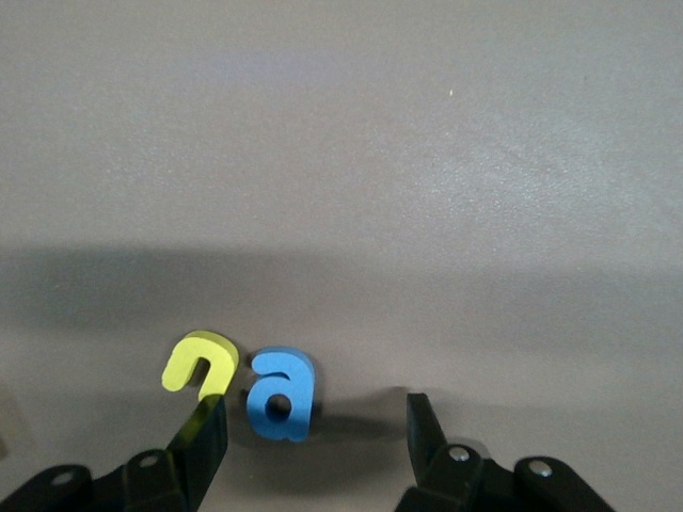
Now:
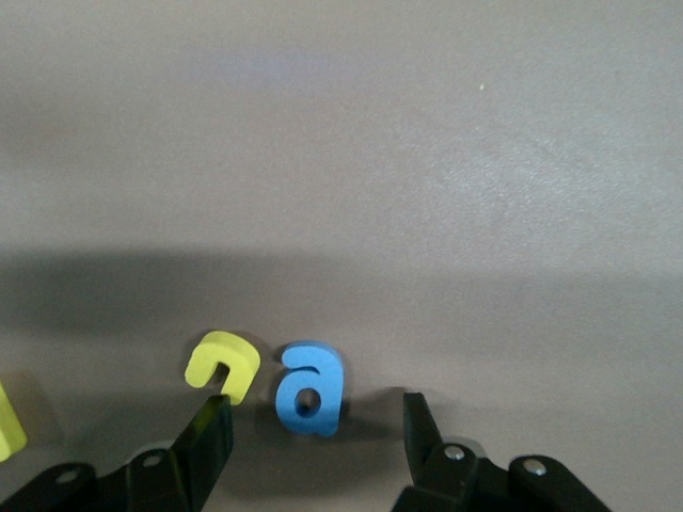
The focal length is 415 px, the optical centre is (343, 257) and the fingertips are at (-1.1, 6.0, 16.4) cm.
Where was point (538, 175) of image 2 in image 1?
[507, 180]
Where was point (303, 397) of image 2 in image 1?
[274, 402]
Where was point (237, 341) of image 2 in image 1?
[219, 339]
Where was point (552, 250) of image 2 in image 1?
[522, 255]
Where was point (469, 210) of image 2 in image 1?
[439, 215]
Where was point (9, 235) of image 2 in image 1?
out of view
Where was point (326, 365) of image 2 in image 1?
[295, 371]
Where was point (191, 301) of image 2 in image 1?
[175, 298]
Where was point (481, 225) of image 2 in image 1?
[451, 230]
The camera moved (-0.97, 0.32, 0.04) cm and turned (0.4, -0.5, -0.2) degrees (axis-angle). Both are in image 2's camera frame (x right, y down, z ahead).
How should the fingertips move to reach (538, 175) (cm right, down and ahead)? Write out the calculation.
Match in image 1: (507, 180)
Lens distortion: small
Corrected for the turn = (507, 180) rotated by (-0.4, 0.5, 0.2) degrees = (511, 183)
Disparity in x = 511 - 538 = -27 px
Pixels from centre = 511 - 343 = 168 px
Depth = (focal length × move right - pixels from centre × move ahead) / disparity = (415 × (-0.97) - 168 × 0.04) / (-27) = (-402.55 - 6.72) / (-27) = -409.27 / (-27) = 15.2 cm
Right of the camera = (x - centre x) × depth / focal length = (538 - 343) × 15.2 / 415 = 7.1 cm
Down from the camera = (y - centre y) × depth / focal length = (175 - 257) × 15.2 / 415 = -3.0 cm
Offset = (right, down, depth) - fingertips = (7.1, -3.0, 15.2) - (-1.1, 6.0, 16.4) = (8.2, -9.0, -1.2) cm
Between the fingers? no
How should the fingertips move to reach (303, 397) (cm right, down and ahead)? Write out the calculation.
Match in image 1: (274, 402)
Lens distortion: small
Corrected for the turn = (274, 402) rotated by (-0.4, 0.5, 0.2) degrees = (277, 405)
Disparity in x = 277 - 303 = -26 px
Pixels from centre = 277 - 343 = -66 px
Depth = (focal length × move right - pixels from centre × move ahead) / disparity = (415 × (-0.97) - (-66) × 0.04) / (-26) = (-402.55 - (-2.64)) / (-26) = -399.91 / (-26) = 15.4 cm
Right of the camera = (x - centre x) × depth / focal length = (303 - 343) × 15.4 / 415 = -1.5 cm
Down from the camera = (y - centre y) × depth / focal length = (397 - 257) × 15.4 / 415 = 5.2 cm
Offset = (right, down, depth) - fingertips = (-1.5, 5.2, 15.4) - (-1.1, 6.0, 16.4) = (-0.4, -0.8, -1.0) cm
Between the fingers? yes
